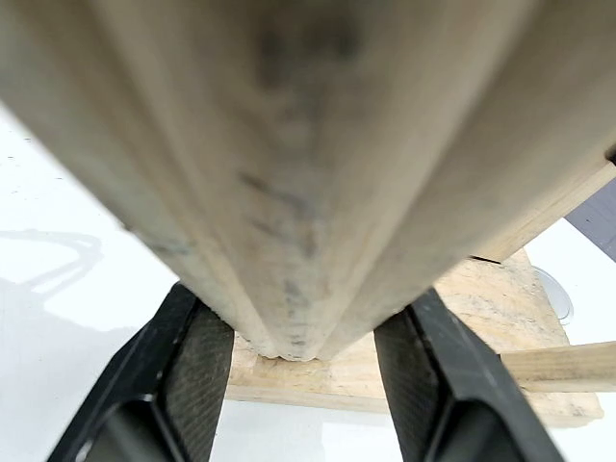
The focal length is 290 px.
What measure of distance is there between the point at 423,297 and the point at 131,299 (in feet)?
0.52

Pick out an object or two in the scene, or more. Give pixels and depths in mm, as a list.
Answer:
- short wooden leg (288, 172): 38 mm

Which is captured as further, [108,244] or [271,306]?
[108,244]

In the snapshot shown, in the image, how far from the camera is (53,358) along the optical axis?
0.455 ft

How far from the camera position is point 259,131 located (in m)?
0.03

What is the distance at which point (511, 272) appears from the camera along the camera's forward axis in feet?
0.69

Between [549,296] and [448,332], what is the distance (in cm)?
24.1

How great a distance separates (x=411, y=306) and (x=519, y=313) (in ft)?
0.54

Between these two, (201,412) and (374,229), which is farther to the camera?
(201,412)

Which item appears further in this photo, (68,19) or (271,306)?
(271,306)

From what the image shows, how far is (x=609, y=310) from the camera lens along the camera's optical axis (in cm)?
24.3

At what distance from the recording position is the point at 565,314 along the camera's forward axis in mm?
228

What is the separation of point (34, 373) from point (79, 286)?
1.83 inches

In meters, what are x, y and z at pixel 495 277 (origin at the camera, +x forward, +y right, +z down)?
(0.198, 0.129, 0.019)

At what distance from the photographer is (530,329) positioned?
6.92 inches

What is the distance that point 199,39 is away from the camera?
25 mm

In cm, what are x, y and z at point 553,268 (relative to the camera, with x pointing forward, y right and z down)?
(25.7, 21.9, 1.6)

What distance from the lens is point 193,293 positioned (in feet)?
0.21
